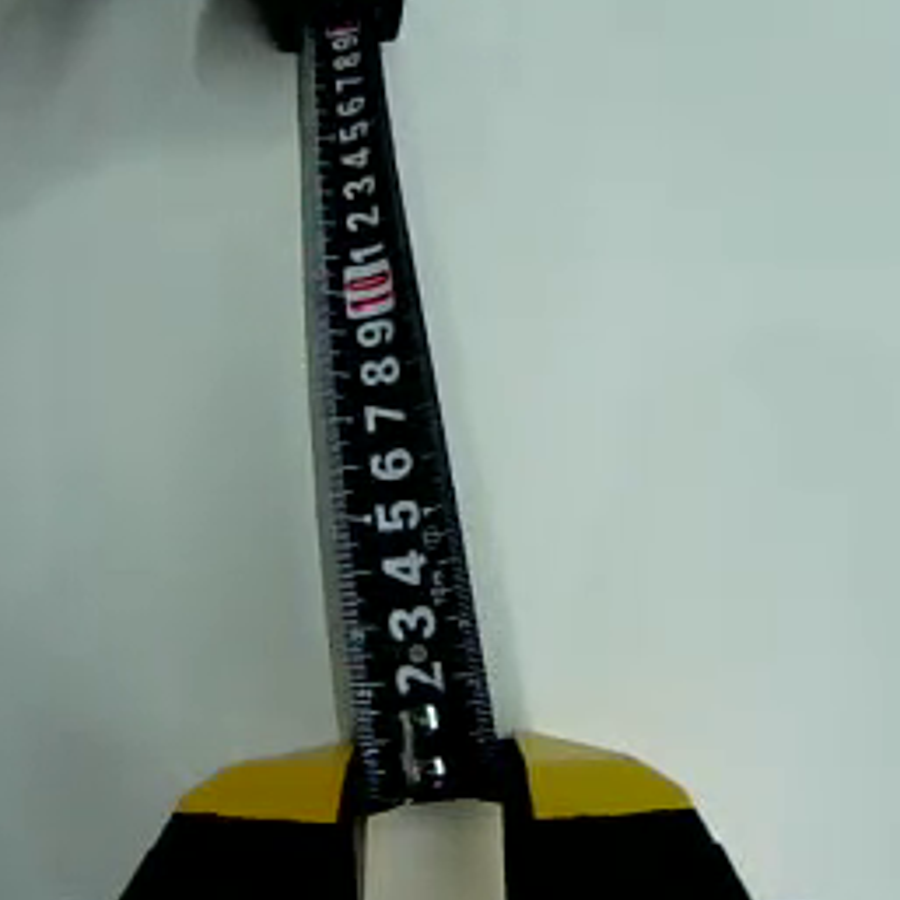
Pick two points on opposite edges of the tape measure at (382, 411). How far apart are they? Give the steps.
Actual span ≈ 2.4 cm
Opposite edges: (315, 424), (439, 402)
Apparent span = √((439 − 315)² + (424 − 402)²) = 126 px
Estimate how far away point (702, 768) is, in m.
0.12
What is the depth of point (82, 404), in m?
0.16
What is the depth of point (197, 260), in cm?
17.7
